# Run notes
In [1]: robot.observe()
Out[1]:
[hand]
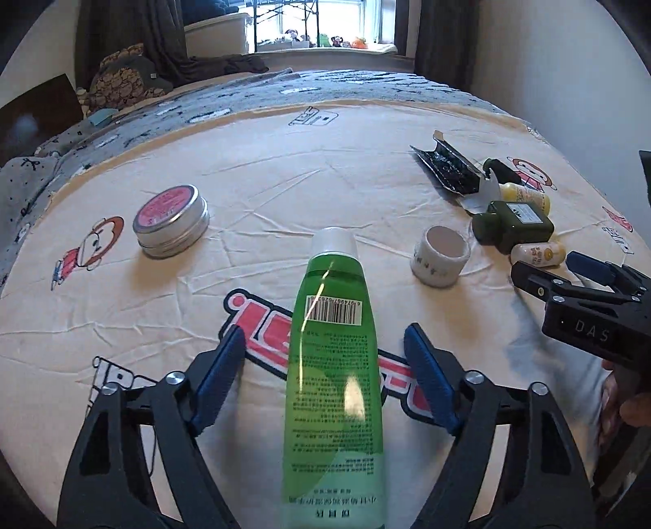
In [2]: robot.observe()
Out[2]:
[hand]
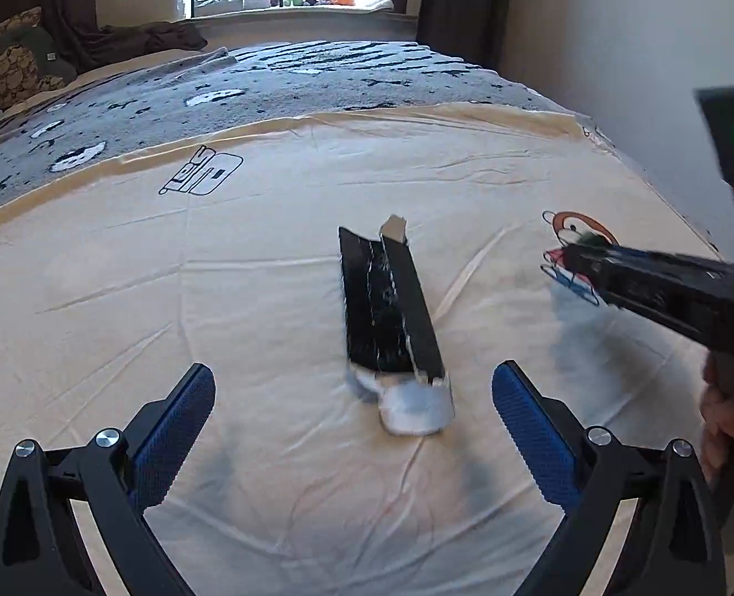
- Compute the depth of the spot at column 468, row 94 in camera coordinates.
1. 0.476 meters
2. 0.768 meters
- 1
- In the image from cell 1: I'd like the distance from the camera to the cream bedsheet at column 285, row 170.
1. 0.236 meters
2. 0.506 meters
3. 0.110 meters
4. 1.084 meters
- 1
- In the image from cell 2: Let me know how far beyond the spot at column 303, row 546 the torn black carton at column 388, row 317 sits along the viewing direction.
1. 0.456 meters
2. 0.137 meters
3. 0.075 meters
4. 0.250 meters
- 3
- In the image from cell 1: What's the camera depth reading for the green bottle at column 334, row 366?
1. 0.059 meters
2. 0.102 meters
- 2
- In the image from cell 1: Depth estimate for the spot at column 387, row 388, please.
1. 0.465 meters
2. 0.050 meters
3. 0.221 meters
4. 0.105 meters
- 4
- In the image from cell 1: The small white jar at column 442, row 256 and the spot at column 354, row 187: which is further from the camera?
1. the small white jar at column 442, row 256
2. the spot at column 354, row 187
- 2
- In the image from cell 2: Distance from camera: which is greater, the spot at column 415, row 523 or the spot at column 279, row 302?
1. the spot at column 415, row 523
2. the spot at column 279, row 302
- 2
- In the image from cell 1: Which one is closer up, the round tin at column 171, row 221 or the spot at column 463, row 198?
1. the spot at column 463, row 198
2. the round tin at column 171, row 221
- 2
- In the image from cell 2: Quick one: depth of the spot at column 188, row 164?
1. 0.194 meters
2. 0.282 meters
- 2
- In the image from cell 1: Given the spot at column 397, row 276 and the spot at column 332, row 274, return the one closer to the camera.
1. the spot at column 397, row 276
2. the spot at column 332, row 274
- 2
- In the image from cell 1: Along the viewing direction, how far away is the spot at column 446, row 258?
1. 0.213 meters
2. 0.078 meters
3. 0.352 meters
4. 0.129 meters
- 4
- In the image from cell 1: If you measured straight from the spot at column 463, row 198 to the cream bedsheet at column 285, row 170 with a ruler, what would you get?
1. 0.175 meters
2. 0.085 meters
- 1
